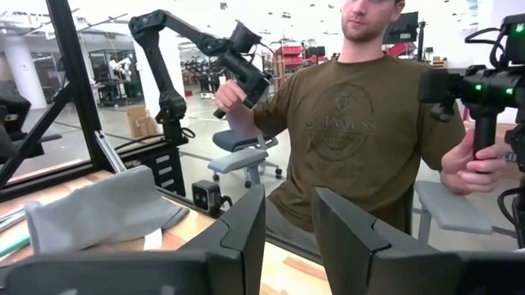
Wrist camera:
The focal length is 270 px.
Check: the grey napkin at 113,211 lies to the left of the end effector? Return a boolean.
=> True
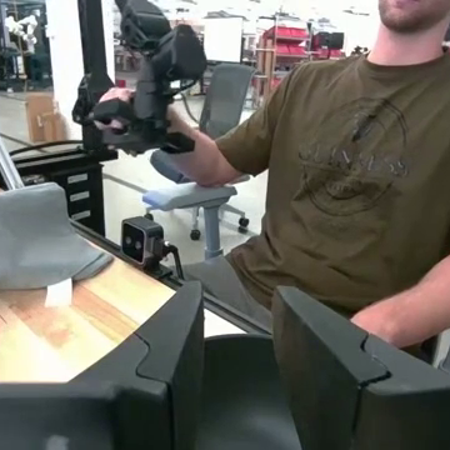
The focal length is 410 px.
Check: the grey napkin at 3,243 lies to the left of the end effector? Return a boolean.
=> True
